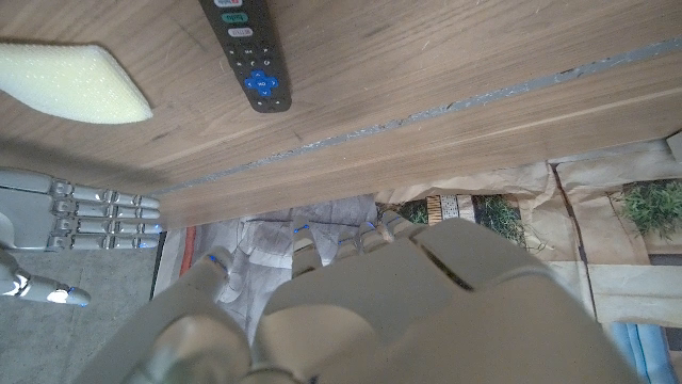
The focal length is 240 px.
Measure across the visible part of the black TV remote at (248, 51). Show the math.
Actual span ~ 4.1 cm
Opposite edges: (229, 61), (276, 38)
Apparent span = sqrt((276 - 229)**2 + (61 - 38)**2) = 52 px
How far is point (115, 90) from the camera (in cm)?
20.6
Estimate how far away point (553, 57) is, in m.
0.23
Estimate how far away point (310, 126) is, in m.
0.30
